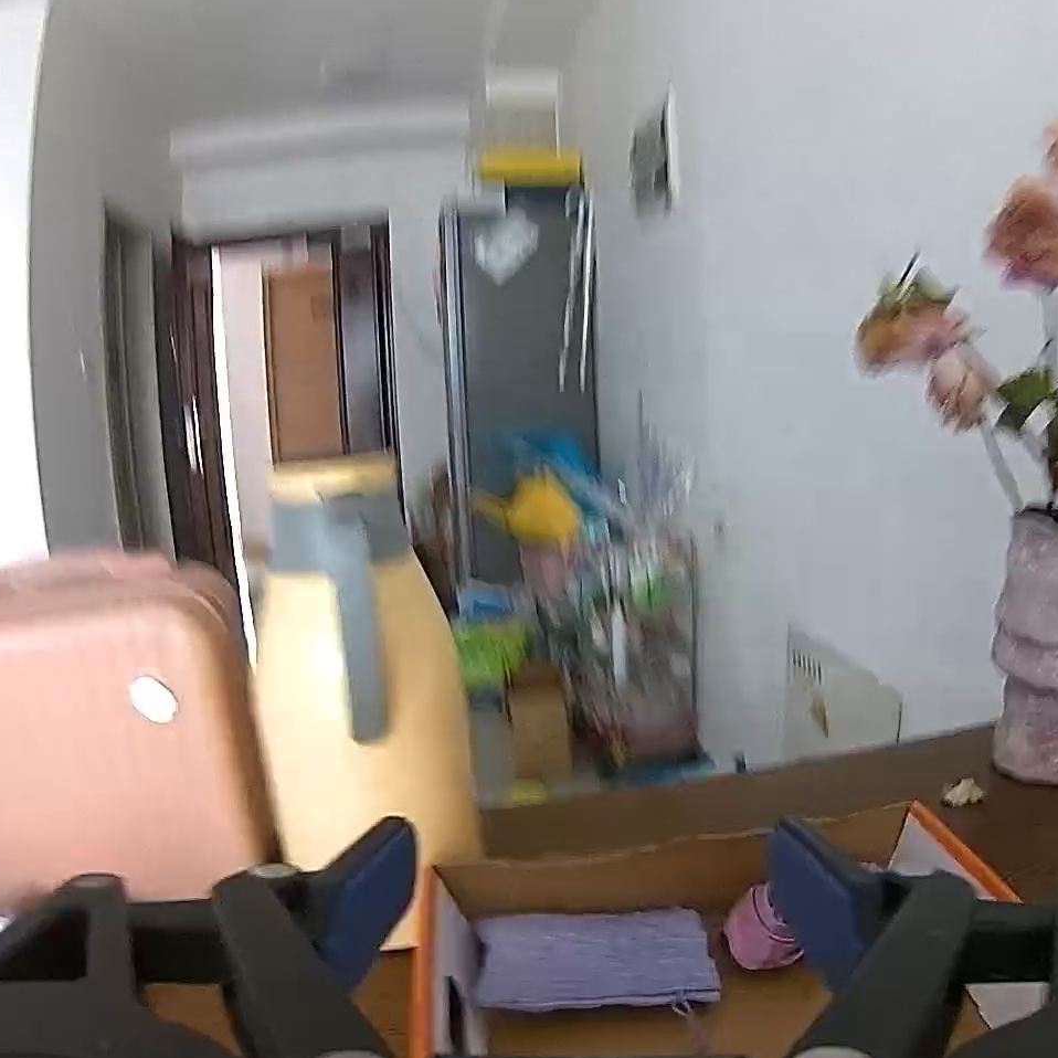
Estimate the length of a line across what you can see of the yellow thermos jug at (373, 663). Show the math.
Physical size: about 12.3 cm
Edge pixels: (255, 679), (455, 653)
Size in the image = sqrt((455 - 255)^2 + (679 - 653)^2) = 202 px
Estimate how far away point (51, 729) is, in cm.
43.7
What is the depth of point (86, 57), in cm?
208.5
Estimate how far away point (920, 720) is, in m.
1.237
